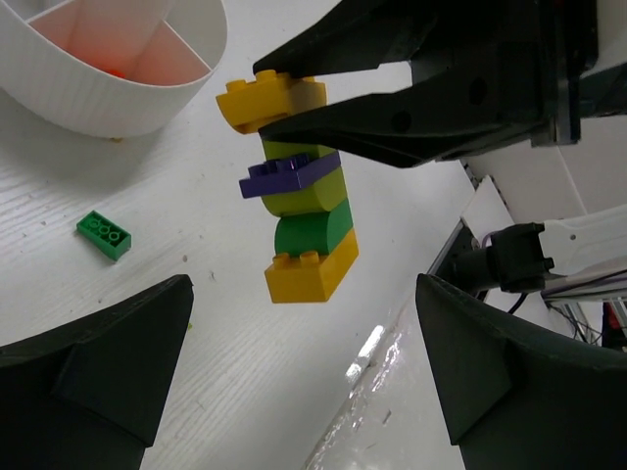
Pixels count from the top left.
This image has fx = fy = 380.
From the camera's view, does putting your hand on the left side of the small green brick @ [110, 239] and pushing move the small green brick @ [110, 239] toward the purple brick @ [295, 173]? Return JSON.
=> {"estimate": "yes"}
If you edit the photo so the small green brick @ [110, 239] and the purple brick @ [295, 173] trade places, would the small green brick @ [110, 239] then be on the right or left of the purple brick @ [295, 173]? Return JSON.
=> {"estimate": "right"}
